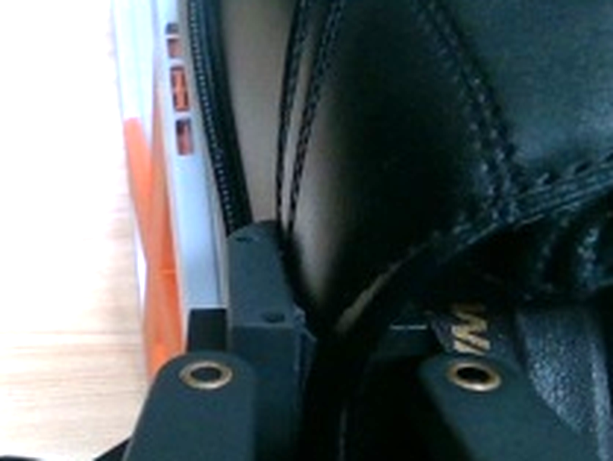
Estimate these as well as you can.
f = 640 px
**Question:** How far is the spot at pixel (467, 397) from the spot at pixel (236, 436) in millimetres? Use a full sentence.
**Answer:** The straight-line distance between the spot at pixel (467, 397) and the spot at pixel (236, 436) is 27 millimeters.

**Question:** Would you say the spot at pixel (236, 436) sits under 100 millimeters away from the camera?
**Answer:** Yep.

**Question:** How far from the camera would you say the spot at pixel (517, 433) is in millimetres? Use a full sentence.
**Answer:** The camera's distance to the spot at pixel (517, 433) comes out to 68 millimeters.

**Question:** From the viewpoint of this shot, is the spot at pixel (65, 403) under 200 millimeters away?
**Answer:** Nope.

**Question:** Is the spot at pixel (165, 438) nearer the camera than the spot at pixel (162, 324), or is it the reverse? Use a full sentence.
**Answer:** The nearer to the camera, of the spot at pixel (165, 438) and the spot at pixel (162, 324), is the spot at pixel (165, 438).

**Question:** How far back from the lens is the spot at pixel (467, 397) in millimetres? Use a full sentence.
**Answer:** The distance between the lens and the spot at pixel (467, 397) is 74 millimeters.

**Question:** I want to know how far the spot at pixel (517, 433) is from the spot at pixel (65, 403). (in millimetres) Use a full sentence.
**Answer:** A straight line from the spot at pixel (517, 433) to the spot at pixel (65, 403) would be 306 millimeters long.

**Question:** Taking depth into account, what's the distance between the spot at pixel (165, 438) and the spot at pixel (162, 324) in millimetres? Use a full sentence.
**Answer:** The real-world distance between the spot at pixel (165, 438) and the spot at pixel (162, 324) is approximately 239 millimeters.

